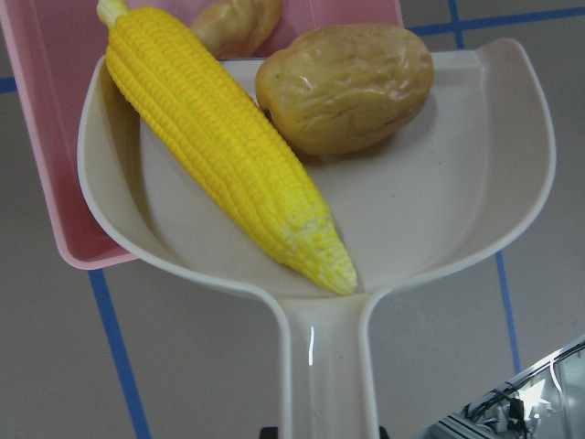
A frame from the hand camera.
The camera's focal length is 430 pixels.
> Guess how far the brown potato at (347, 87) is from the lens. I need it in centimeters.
19.6 centimeters
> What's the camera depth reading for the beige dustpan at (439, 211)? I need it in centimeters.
20.7 centimeters
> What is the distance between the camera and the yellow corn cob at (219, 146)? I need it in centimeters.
18.5 centimeters
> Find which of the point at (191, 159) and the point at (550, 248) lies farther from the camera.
the point at (550, 248)
